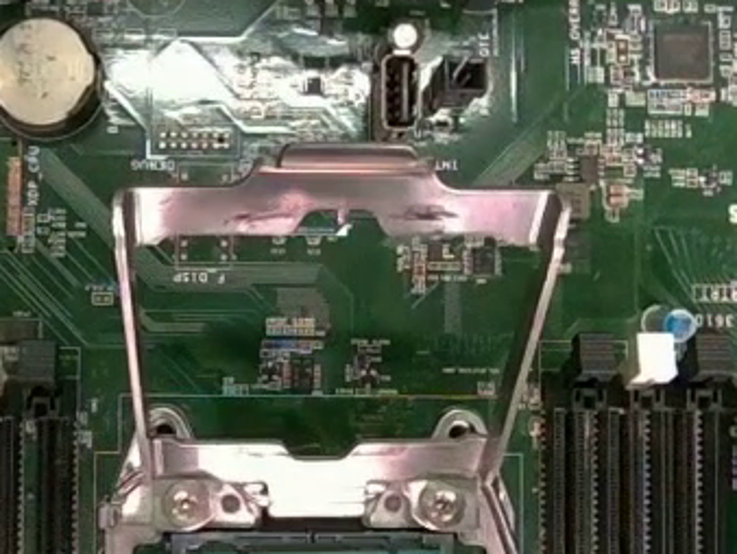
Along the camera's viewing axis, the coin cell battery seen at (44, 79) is 15 centimeters out.
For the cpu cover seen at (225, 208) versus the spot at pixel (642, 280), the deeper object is the spot at pixel (642, 280).
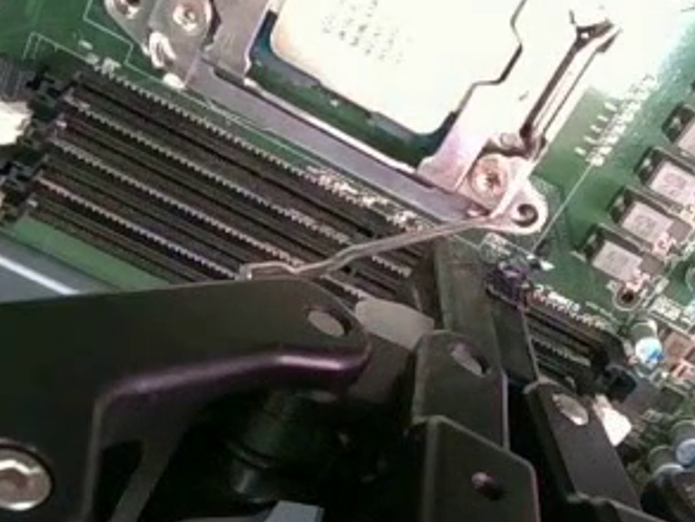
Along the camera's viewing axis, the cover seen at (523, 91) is 19 centimeters out.
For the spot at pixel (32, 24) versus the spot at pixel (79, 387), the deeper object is the spot at pixel (32, 24).
